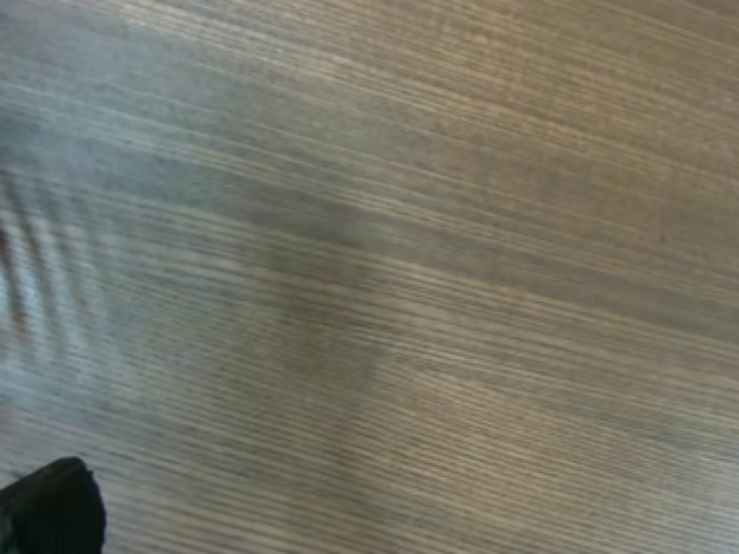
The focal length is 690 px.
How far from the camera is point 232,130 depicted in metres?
0.251

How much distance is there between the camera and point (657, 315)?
9.81 inches

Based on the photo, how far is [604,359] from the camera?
245 millimetres

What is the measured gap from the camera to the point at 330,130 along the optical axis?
9.98 inches

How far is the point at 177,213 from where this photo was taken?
0.244 m

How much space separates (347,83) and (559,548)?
182 mm

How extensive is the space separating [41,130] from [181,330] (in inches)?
3.30

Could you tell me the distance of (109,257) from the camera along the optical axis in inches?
9.46

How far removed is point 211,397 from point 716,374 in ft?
0.596

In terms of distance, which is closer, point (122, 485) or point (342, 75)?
point (122, 485)

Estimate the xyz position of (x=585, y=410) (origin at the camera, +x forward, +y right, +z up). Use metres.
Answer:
(0.241, 0.077, -0.048)

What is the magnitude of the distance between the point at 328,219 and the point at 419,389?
6.7 centimetres

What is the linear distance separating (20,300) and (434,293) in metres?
0.134

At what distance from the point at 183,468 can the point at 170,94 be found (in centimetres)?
12.8

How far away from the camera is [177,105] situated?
252 millimetres

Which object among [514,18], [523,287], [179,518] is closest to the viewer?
[179,518]

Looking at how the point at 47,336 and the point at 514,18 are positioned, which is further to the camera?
the point at 514,18

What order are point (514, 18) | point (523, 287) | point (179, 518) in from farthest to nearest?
point (514, 18) → point (523, 287) → point (179, 518)

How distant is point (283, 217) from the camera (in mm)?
246

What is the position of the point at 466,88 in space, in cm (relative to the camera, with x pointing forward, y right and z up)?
(26.1, 3.7, 7.3)

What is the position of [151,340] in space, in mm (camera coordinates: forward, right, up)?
(236, -70, -20)

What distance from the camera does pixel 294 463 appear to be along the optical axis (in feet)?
0.759

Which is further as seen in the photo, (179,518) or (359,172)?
(359,172)
